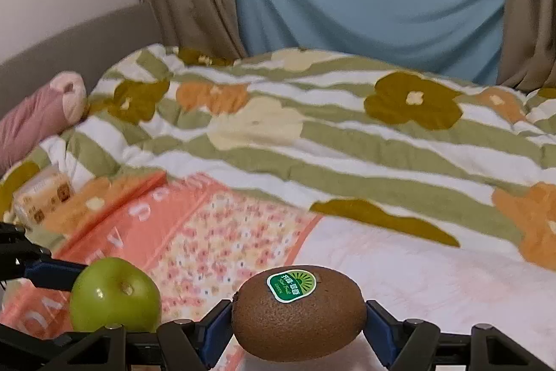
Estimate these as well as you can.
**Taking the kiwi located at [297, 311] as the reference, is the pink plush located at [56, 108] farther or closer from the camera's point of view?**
farther

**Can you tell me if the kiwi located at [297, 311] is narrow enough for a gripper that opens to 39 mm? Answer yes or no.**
no

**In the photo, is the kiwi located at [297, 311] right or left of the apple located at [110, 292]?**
right

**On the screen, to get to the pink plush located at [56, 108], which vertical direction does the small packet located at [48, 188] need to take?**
up

